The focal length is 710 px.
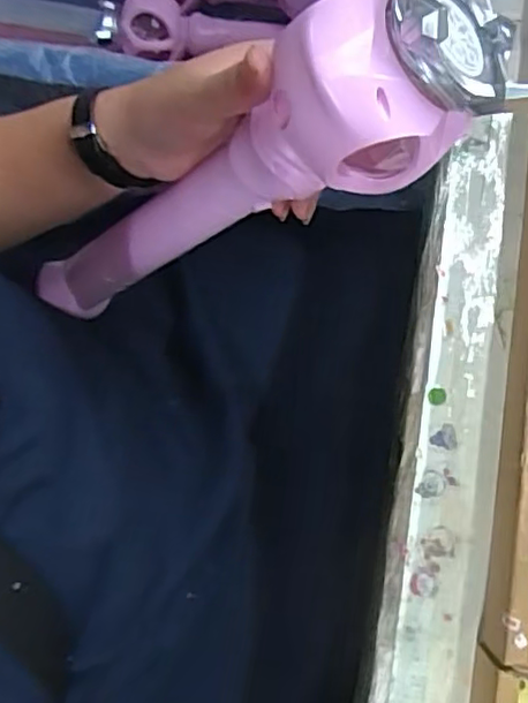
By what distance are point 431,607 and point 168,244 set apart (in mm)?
251

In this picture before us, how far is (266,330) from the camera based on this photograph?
557mm

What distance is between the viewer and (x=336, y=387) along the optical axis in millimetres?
551

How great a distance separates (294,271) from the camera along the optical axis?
564mm

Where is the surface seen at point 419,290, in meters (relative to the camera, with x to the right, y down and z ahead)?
(0.097, -0.039, 0.423)

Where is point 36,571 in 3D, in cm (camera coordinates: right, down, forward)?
(-8.7, 8.4, 31.1)

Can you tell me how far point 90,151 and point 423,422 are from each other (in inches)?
9.26

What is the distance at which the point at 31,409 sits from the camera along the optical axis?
0.319m

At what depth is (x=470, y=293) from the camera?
0.417m

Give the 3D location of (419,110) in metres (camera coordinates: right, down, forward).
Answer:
(0.062, -0.096, 0.263)

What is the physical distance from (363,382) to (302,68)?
0.324 m

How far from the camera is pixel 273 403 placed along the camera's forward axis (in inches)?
21.45

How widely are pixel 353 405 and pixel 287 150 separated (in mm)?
271

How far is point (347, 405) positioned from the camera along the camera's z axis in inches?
21.57

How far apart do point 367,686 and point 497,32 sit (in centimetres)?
33.9

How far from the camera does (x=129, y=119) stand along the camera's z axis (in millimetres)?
344

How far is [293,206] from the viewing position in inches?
14.09
